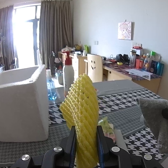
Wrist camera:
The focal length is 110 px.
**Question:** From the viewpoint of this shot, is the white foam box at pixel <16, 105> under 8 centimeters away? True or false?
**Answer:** false

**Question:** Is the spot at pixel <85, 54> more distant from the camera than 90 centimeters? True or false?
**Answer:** true

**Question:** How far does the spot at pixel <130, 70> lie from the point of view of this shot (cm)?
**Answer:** 104.1

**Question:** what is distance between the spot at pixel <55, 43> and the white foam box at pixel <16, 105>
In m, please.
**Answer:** 3.710

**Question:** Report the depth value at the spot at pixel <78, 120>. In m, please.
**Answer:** 0.102

